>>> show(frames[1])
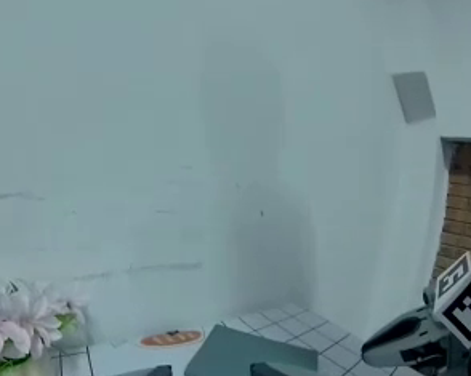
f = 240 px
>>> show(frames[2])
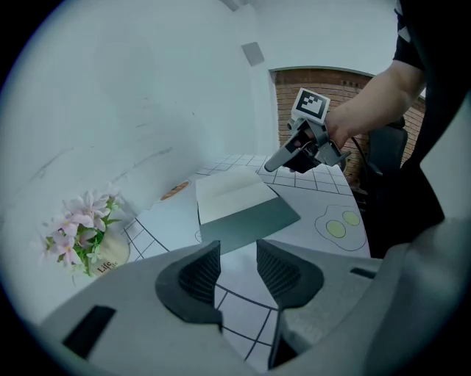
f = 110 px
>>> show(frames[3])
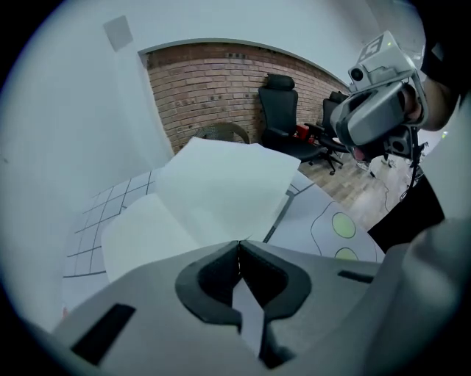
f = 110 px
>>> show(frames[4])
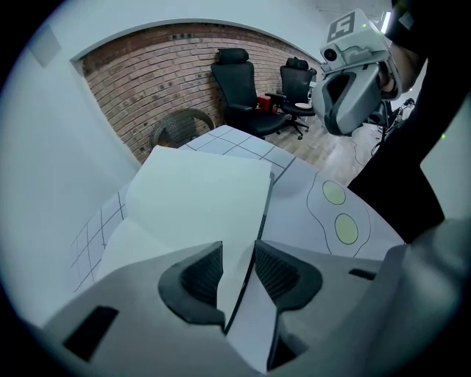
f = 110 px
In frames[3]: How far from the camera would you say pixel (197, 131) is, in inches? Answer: 41.4
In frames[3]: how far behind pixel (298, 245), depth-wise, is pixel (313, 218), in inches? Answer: 1.0
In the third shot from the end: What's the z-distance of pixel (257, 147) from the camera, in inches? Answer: 45.8
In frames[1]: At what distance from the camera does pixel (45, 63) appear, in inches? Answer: 13.7
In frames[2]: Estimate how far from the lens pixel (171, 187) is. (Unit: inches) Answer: 16.5
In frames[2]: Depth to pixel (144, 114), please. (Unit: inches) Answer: 10.8
